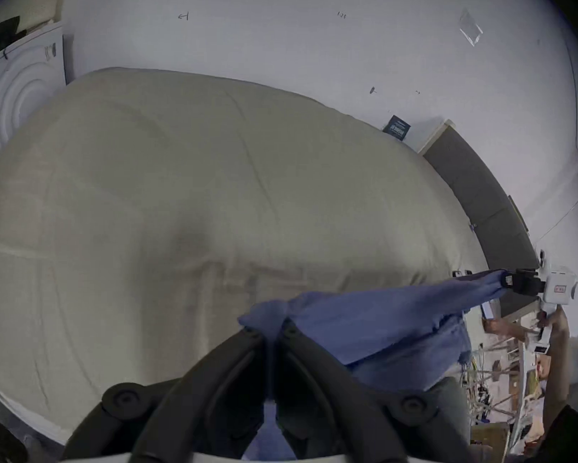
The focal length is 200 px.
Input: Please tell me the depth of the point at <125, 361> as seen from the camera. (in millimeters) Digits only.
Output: 148
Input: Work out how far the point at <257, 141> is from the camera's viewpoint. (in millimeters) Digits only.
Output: 457
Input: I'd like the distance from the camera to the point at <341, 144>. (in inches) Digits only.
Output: 25.1
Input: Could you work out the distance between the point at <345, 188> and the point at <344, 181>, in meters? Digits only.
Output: 0.028
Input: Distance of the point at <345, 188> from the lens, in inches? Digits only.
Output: 19.2
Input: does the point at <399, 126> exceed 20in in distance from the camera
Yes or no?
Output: yes
